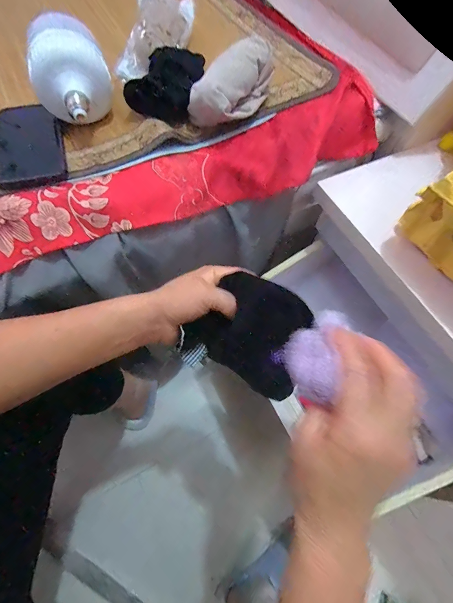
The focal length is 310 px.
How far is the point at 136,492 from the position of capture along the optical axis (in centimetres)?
65.8

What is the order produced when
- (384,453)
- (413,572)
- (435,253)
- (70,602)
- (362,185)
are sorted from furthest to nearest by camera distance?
(413,572)
(70,602)
(362,185)
(435,253)
(384,453)

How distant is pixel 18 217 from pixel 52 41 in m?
0.203

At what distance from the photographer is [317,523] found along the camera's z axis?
0.194 m

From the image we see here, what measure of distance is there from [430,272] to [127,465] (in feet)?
2.267

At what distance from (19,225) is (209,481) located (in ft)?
1.991

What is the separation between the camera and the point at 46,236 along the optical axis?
348 millimetres

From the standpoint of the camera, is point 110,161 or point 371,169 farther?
point 371,169

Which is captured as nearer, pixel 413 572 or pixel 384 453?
pixel 384 453

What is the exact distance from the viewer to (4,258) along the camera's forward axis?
343 mm

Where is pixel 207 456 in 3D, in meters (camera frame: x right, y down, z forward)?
(-0.044, 0.348, 0.687)

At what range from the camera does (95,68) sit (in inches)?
15.35

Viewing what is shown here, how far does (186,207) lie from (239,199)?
0.075 meters

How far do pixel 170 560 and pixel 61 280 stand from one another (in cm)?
59.0

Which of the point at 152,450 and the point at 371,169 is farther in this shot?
the point at 152,450

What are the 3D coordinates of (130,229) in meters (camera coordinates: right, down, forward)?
(-0.118, -0.088, 0.374)

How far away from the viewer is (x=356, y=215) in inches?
16.65

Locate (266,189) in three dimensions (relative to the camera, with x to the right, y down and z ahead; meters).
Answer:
(0.055, -0.154, 0.420)

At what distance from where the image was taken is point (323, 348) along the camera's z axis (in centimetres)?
22.6

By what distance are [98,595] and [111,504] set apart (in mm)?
140

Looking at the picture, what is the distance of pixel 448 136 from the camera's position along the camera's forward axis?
0.467 meters

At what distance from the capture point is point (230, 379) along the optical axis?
737 mm

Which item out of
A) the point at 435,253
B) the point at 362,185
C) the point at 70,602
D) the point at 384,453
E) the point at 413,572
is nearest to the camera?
the point at 384,453
